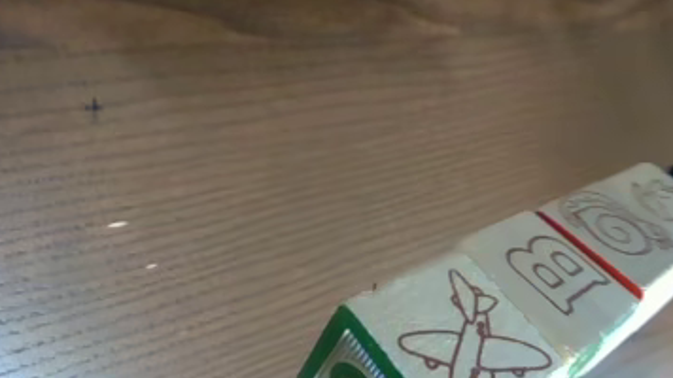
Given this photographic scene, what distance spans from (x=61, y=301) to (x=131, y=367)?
1.29 inches

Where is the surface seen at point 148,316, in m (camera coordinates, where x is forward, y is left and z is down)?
(0.200, 0.061, 0.042)

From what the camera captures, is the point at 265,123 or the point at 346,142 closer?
the point at 265,123

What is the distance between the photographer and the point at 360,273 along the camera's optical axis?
0.847ft

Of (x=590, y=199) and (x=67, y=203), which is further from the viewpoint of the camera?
(x=67, y=203)

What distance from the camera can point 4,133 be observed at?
169 millimetres

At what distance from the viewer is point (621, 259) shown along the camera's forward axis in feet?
0.423

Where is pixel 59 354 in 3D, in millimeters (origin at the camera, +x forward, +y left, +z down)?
(183, 83, 50)

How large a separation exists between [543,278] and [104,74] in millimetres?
137

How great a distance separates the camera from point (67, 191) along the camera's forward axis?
0.592ft

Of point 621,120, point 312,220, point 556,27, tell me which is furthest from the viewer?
point 621,120

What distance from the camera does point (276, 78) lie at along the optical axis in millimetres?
222

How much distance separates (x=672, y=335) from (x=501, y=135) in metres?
0.311

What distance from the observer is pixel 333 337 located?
99 millimetres

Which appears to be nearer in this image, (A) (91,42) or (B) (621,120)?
(A) (91,42)

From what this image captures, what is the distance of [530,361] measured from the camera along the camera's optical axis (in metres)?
0.098

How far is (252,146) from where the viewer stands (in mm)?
218

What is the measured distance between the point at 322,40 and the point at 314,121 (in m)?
0.030

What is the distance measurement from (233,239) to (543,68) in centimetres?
19.9

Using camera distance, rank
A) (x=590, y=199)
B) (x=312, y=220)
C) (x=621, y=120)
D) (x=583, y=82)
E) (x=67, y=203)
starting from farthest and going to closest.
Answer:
(x=621, y=120) → (x=583, y=82) → (x=312, y=220) → (x=67, y=203) → (x=590, y=199)

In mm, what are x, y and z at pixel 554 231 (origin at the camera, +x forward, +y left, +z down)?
(131, -47, 9)

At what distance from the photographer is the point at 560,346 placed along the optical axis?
102 mm
